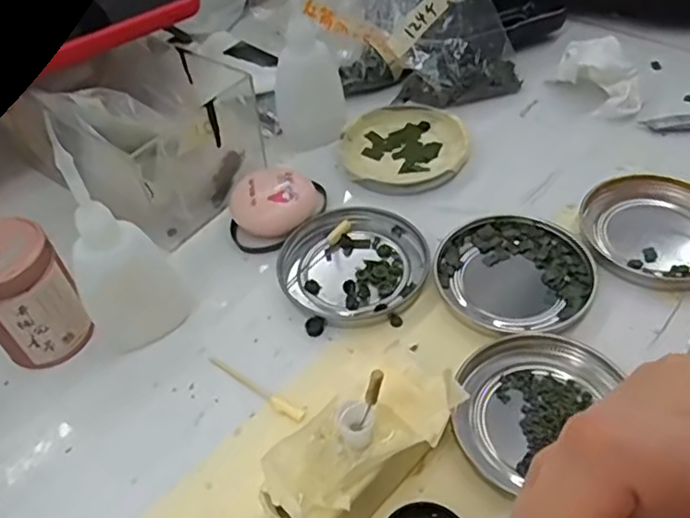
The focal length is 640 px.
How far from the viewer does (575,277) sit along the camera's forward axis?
331 mm

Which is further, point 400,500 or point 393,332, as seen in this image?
point 393,332

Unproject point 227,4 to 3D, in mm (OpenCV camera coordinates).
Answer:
(-97, -209, 527)

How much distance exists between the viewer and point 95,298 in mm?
299

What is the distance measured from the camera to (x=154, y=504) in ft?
0.89

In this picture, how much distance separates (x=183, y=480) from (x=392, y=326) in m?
0.12

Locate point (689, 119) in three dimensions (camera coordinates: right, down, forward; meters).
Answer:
(0.218, -0.088, 0.407)

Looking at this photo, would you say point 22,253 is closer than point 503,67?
Yes

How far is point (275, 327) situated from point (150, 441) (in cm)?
8.0

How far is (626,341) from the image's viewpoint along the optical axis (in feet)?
1.00

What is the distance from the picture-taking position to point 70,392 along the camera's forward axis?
31.1cm

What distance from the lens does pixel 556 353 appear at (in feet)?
0.97

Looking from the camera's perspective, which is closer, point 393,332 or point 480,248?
point 393,332

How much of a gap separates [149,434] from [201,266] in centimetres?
10.1

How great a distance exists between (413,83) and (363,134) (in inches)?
2.19

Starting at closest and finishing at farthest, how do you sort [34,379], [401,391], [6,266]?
[401,391]
[6,266]
[34,379]

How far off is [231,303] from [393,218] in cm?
10.2

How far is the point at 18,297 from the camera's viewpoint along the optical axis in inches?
11.40

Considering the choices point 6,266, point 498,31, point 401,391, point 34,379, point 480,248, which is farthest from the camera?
point 498,31

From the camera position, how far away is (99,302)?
30.0 cm

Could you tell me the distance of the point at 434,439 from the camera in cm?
24.3

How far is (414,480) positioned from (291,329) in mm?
98

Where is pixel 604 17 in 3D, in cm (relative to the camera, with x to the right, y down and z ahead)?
(20.9, -19.5, 51.8)
